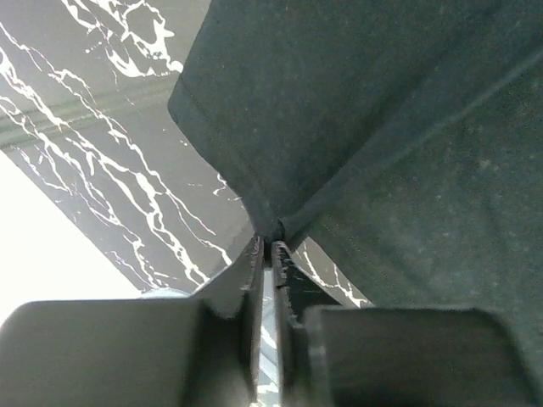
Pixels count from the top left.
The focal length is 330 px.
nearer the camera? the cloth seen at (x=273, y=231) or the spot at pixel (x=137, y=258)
cloth seen at (x=273, y=231)
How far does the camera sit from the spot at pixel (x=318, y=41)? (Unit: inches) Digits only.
5.9
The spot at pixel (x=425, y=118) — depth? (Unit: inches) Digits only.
5.6
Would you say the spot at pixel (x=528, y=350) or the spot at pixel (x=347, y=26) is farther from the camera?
spot at pixel (x=347, y=26)
